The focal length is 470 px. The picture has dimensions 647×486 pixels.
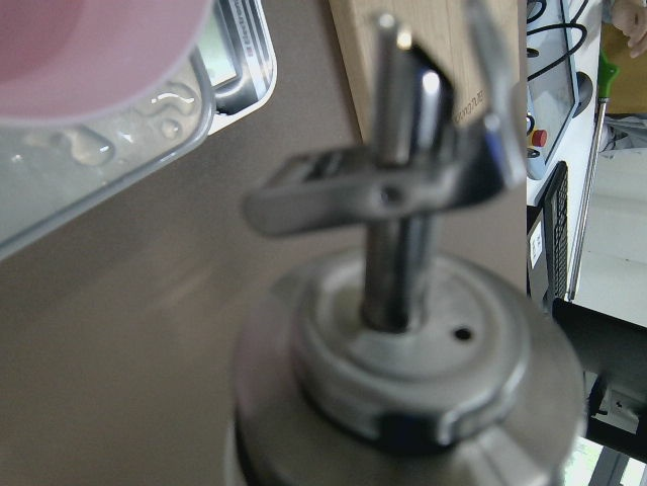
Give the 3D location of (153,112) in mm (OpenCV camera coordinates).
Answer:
(-66, -49, 179)

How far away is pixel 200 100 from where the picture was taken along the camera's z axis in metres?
0.194

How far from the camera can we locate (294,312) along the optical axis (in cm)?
14.6

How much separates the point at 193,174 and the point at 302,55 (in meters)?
0.102

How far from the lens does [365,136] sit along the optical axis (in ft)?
1.108

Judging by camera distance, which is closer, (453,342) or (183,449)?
(453,342)

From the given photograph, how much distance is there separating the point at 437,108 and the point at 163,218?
0.171 m

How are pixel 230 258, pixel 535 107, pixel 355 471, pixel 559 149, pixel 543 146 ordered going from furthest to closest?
1. pixel 559 149
2. pixel 543 146
3. pixel 535 107
4. pixel 230 258
5. pixel 355 471

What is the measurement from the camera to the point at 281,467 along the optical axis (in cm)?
12.1

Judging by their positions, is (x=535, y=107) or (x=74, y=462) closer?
(x=74, y=462)

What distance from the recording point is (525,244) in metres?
0.678

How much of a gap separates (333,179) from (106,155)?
0.328 ft

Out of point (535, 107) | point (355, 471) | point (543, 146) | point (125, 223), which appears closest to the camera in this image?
point (355, 471)

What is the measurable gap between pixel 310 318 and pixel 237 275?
0.148 meters

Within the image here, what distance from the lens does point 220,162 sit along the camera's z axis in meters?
0.253

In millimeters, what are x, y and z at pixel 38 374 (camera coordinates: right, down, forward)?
(-126, 58, 206)

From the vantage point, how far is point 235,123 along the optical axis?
254 mm

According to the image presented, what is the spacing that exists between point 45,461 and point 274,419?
154mm

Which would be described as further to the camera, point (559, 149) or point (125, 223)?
point (559, 149)

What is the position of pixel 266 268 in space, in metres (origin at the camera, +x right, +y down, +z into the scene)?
(-0.037, 0.017, 0.296)

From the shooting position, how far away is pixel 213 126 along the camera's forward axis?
0.220 m

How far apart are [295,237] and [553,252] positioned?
0.956 meters

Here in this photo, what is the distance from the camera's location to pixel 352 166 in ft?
0.374
